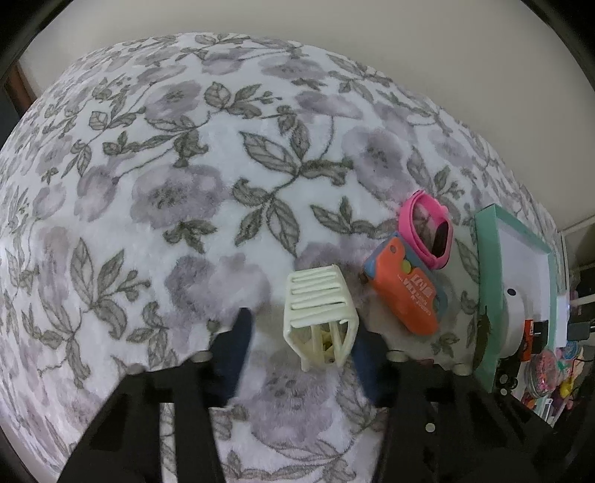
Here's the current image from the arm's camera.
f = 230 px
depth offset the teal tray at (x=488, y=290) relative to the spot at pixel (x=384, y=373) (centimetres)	8.2
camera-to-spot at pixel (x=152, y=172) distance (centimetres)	14.4
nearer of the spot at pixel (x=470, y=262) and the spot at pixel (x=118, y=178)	spot at pixel (x=118, y=178)
